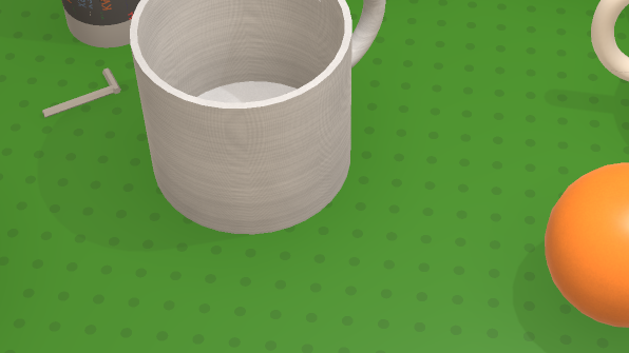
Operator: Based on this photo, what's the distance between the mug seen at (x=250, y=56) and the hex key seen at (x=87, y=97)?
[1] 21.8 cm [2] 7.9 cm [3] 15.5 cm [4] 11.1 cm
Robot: 2
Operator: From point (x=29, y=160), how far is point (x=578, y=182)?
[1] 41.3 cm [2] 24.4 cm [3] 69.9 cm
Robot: 2
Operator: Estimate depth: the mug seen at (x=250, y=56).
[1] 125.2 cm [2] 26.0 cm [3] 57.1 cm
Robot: 3
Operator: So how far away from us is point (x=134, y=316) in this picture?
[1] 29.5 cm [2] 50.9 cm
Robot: 2
